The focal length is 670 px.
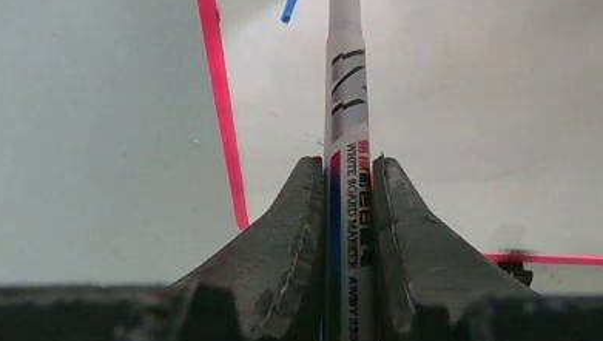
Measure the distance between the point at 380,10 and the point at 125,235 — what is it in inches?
8.41

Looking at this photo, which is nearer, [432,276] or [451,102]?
[432,276]

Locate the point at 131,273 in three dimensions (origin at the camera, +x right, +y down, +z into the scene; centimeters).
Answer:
(-8.7, 5.3, 36.1)

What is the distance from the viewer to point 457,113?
0.771 feet

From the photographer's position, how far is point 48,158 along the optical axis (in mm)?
353

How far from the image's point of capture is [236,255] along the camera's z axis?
0.302 ft

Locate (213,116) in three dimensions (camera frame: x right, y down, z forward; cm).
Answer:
(-4.5, -2.8, 34.6)

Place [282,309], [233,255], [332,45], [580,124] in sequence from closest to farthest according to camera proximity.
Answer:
[282,309], [233,255], [332,45], [580,124]

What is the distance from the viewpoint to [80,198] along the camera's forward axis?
0.356 meters

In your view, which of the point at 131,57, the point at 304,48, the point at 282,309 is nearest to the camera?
the point at 282,309

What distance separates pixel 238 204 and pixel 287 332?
0.763 feet

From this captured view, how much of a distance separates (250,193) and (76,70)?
0.124 metres

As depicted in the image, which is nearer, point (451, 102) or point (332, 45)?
point (332, 45)

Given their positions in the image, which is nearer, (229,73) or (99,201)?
(229,73)

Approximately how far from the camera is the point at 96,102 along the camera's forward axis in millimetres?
347

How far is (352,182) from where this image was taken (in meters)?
0.129

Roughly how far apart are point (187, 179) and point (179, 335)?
314 millimetres

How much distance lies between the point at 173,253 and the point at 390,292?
11.29 inches

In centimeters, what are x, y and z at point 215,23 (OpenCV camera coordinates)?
(-2.7, -4.6, 20.6)

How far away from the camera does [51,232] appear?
359 millimetres

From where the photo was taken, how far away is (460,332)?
0.132 ft

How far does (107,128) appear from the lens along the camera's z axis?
1.145 feet

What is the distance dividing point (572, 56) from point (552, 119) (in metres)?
0.034
